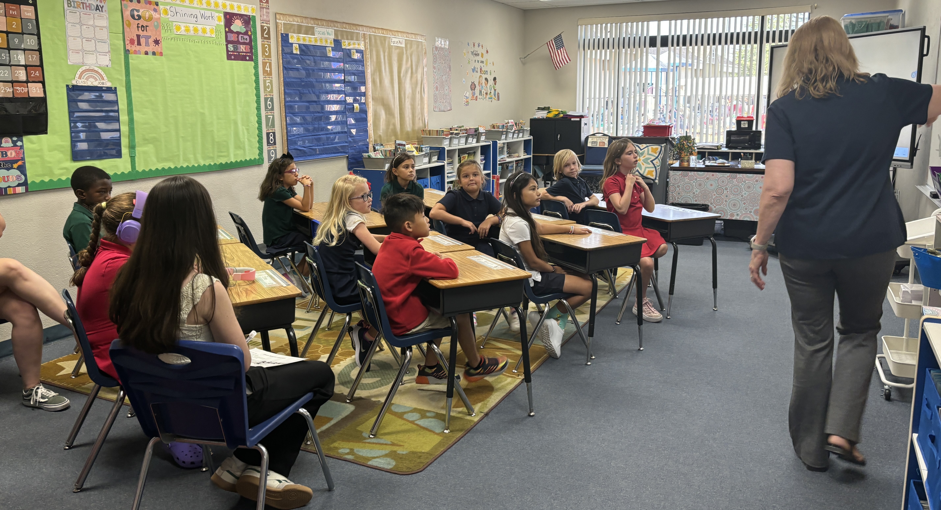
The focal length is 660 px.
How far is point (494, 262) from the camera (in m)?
3.211
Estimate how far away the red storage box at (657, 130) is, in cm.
803.1
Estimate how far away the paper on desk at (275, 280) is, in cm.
295.9
